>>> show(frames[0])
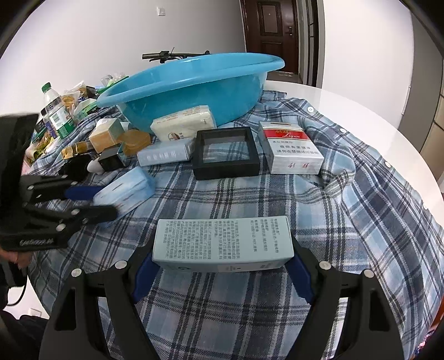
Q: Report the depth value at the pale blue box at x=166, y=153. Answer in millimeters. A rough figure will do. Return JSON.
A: {"estimate_mm": 190}
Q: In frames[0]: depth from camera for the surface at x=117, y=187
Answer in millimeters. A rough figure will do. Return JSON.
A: {"estimate_mm": 161}
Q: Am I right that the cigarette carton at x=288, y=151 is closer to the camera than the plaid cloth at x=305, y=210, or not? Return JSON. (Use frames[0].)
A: {"estimate": false}
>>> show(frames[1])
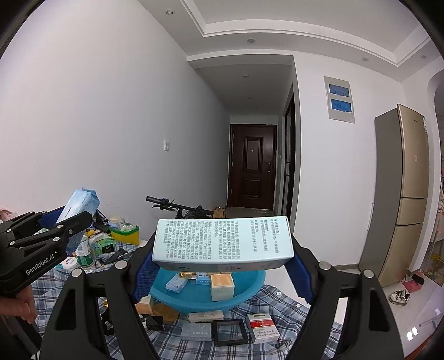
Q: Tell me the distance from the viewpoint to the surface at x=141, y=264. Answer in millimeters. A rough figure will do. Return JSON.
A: {"estimate_mm": 72}
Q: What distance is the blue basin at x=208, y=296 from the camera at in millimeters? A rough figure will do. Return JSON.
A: {"estimate_mm": 406}
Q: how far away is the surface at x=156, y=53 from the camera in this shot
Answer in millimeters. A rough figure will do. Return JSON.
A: {"estimate_mm": 1096}
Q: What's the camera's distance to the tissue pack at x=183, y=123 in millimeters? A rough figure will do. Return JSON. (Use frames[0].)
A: {"estimate_mm": 188}
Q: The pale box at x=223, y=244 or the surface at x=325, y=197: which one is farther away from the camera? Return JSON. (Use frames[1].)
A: {"estimate": "surface at x=325, y=197"}
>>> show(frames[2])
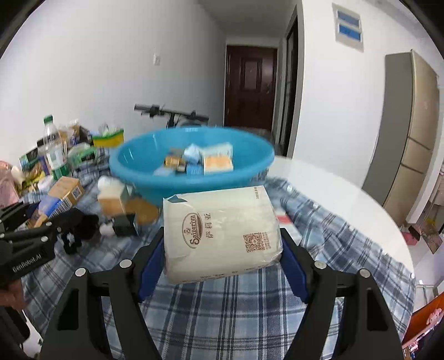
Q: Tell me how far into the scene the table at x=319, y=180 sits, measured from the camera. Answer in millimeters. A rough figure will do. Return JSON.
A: {"estimate_mm": 442}
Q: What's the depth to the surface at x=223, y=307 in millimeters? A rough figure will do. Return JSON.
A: {"estimate_mm": 159}
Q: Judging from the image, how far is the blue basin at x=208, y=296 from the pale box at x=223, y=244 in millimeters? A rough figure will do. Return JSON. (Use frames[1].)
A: {"estimate_mm": 430}
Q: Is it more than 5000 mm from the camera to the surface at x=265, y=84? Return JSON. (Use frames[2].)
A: {"estimate": false}
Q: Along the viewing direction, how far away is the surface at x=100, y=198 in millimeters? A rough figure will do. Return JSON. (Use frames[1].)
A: {"estimate_mm": 836}
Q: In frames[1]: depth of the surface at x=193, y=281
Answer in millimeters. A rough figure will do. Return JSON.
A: {"estimate_mm": 467}
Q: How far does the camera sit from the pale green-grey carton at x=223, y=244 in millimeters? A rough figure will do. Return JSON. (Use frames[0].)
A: {"estimate_mm": 87}
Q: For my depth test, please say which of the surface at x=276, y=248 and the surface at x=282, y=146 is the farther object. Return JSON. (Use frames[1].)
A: {"estimate": "surface at x=282, y=146"}
